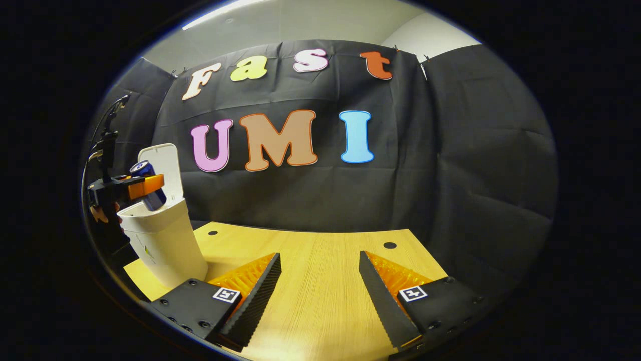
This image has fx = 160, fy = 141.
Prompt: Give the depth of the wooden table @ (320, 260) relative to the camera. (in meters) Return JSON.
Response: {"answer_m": 0.525}

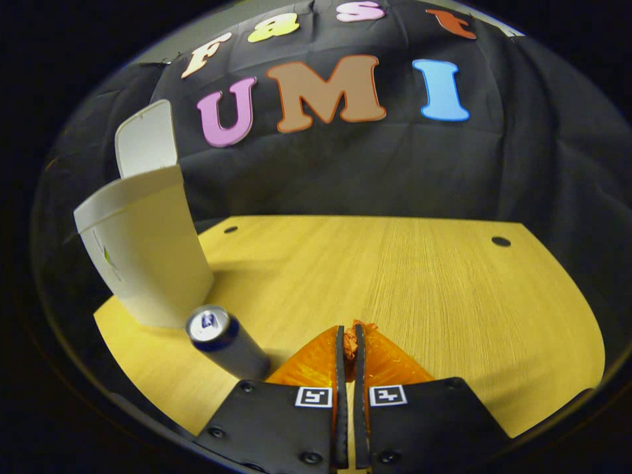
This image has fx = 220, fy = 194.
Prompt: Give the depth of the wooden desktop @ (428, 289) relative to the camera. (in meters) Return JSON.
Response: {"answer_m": 0.312}

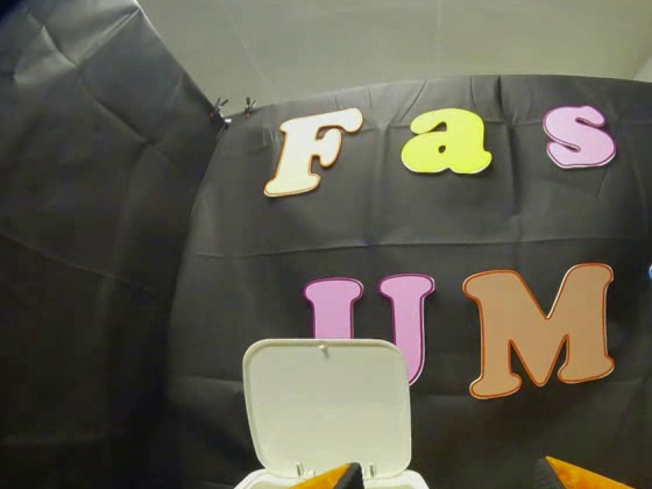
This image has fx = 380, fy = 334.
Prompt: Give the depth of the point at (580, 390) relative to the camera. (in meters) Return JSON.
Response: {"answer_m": 0.534}

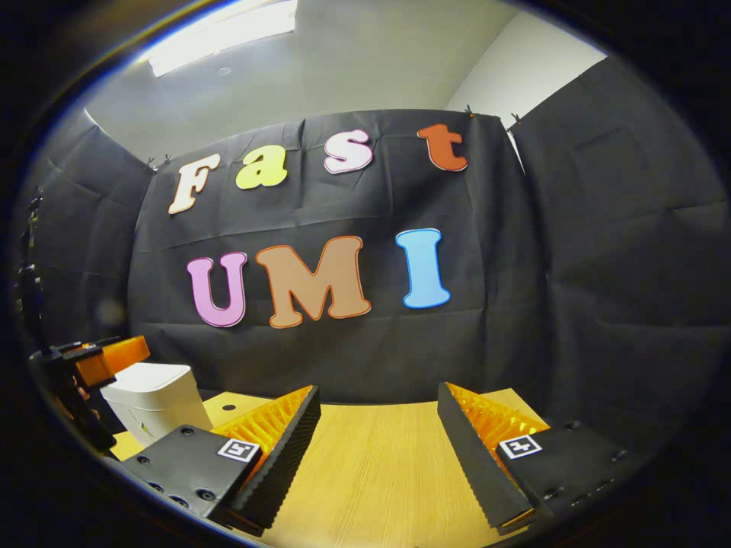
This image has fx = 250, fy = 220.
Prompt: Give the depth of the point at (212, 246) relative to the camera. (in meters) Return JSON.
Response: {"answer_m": 0.835}

